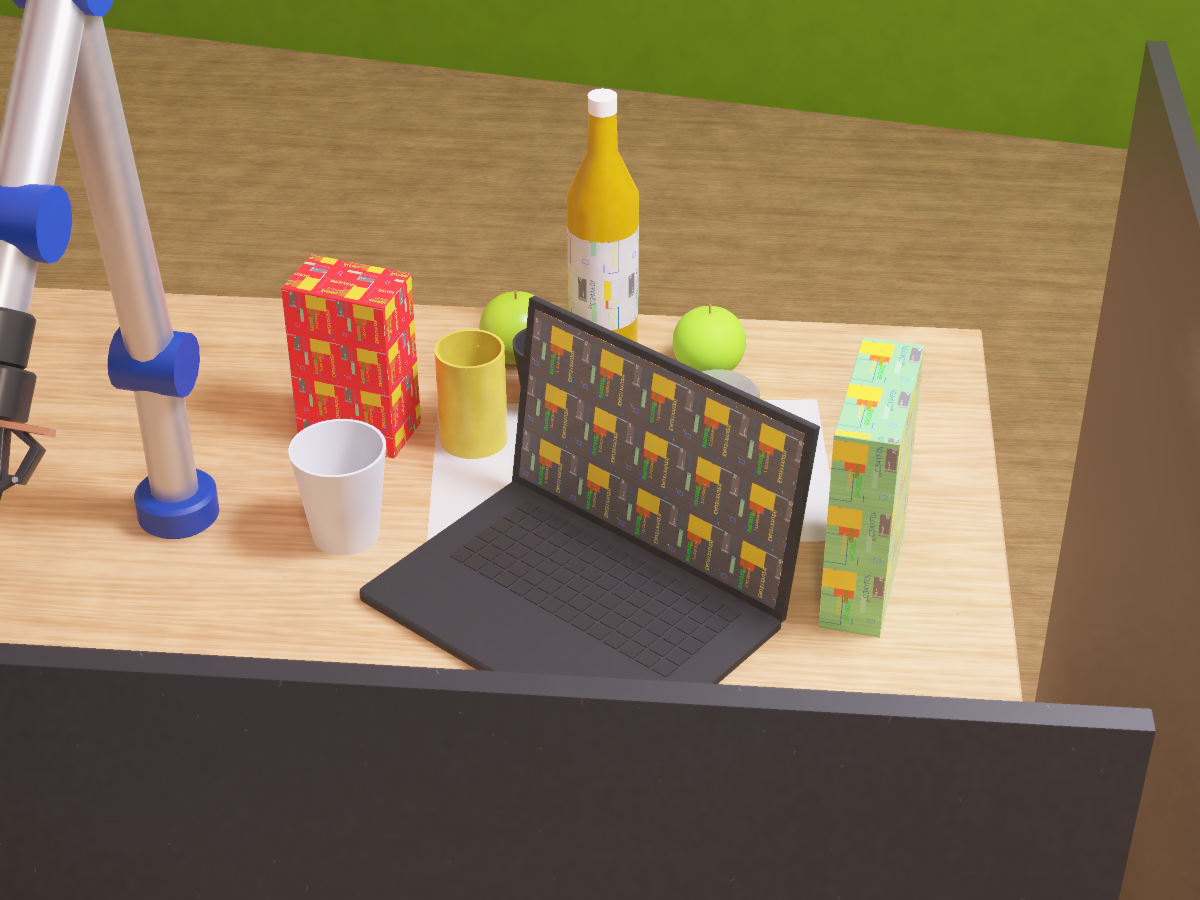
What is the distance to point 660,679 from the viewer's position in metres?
1.814

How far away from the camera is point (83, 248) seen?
407.5 cm

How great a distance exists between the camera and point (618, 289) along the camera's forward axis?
2.185m

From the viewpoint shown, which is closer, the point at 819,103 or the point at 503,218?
the point at 503,218

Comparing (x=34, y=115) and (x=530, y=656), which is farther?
(x=530, y=656)

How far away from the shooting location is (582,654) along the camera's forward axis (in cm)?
184.1

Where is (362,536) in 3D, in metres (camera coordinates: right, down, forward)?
(-0.227, 0.083, 1.963)

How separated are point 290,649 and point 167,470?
0.750 ft

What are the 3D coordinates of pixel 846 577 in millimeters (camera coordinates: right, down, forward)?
(221, 114, 1843)

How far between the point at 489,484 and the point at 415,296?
6.272 feet

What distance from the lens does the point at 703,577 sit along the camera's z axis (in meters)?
1.921

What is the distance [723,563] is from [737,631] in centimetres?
6.9

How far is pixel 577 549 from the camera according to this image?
6.422ft

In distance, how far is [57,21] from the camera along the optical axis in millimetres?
1603

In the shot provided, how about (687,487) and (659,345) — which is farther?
(659,345)

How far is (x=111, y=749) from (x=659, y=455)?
684mm

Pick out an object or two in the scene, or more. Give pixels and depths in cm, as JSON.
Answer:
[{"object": "cup", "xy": [344, 497], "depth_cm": 191.8}, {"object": "laptop", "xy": [617, 522], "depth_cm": 197.0}]

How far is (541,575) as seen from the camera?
6.322 ft
